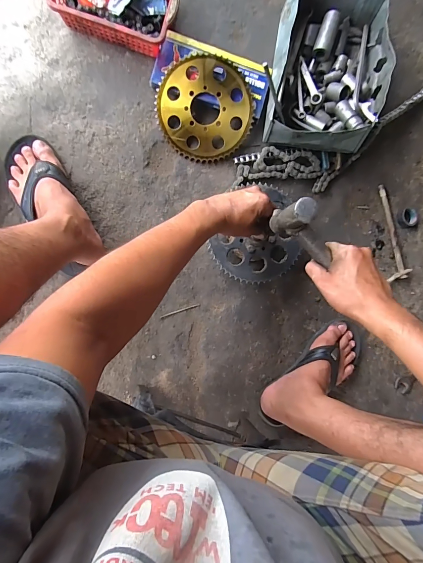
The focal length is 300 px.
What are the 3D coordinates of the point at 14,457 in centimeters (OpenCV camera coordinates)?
(-10.1, 9.1, 15.6)

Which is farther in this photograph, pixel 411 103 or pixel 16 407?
pixel 411 103

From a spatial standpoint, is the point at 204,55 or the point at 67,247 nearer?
the point at 67,247

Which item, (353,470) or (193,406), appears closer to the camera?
(353,470)

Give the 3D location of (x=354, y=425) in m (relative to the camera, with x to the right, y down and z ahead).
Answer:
(0.222, 0.225, 0.474)

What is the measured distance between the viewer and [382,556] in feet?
1.020

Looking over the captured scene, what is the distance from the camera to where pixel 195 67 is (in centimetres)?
63.4

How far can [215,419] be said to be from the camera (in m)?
0.697

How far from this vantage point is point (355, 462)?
386 mm

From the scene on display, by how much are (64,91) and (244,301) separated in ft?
1.909

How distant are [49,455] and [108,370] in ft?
1.645

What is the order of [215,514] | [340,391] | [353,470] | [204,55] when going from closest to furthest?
[215,514] < [353,470] < [204,55] < [340,391]

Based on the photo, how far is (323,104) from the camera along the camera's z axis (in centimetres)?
67.2

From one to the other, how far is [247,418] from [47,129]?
2.478ft

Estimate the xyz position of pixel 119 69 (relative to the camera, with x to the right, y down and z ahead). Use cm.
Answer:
(-19.6, -45.2, 64.7)

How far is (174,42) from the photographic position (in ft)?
2.070

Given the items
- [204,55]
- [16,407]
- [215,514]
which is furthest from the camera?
[204,55]

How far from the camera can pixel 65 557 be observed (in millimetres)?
157

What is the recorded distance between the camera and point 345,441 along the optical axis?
477mm

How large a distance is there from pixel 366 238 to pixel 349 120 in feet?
0.864

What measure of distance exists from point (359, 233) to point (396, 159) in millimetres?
211

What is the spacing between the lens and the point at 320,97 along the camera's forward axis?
26.10 inches

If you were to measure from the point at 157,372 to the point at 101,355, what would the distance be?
1.362ft
